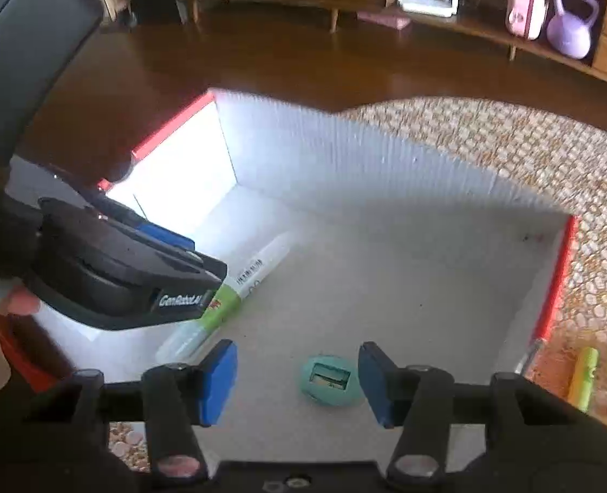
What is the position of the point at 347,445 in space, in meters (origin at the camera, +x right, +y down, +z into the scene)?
(0.028, 0.126, 0.234)

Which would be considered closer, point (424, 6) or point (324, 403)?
point (324, 403)

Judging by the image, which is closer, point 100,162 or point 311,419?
point 311,419

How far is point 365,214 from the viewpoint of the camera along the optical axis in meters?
0.309

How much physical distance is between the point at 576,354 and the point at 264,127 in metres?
0.301

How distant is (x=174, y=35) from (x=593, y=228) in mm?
2236

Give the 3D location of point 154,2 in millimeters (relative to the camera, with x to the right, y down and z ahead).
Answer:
(-880, -1459, 1966)

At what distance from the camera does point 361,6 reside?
57.94 inches

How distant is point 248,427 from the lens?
0.819 feet

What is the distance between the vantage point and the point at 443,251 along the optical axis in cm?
28.4

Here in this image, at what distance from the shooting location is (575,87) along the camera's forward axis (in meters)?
1.290

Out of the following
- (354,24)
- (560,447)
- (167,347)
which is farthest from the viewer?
(354,24)

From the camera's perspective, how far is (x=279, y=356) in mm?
277

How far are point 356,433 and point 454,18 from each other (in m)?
1.655

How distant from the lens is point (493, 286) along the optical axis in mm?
274

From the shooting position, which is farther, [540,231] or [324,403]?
[324,403]

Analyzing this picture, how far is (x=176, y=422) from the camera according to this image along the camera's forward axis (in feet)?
0.223

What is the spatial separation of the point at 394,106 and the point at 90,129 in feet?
4.967

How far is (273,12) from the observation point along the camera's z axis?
1.904 meters

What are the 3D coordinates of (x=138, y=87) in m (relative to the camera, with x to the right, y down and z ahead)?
(-0.754, -0.731, 1.642)

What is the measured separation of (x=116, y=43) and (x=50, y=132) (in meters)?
0.872

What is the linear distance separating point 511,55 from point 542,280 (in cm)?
166.0

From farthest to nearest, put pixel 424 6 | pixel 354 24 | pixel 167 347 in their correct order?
pixel 354 24, pixel 424 6, pixel 167 347
